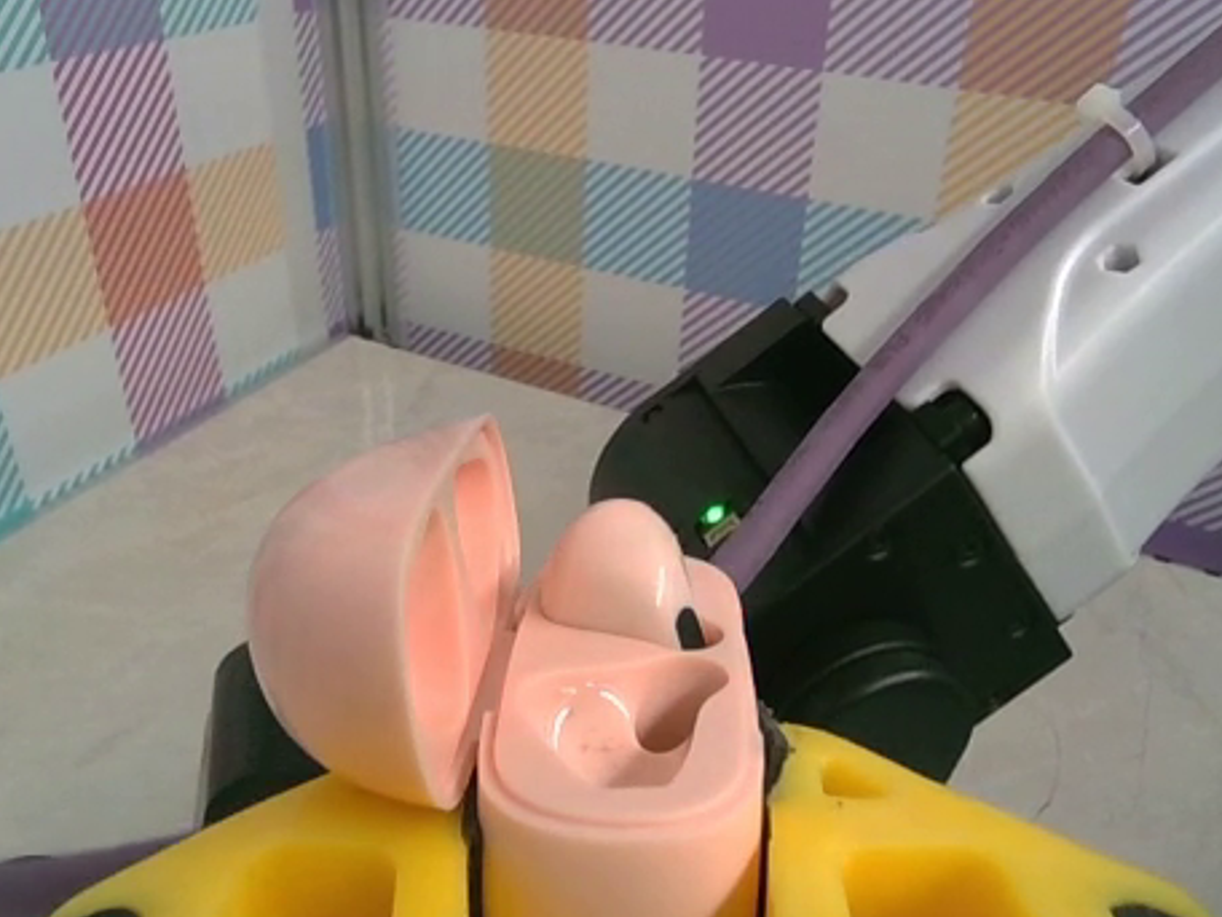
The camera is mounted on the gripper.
The lid at (381,583) vs the pale pink earbud at (615,580): which is smaller in real life?
[A] the pale pink earbud [B] the lid
=> A
In the wrist camera image, does the pale pink earbud at (615,580) need to be moved right or left to be at the lid at (381,583)?
[A] right [B] left
=> B
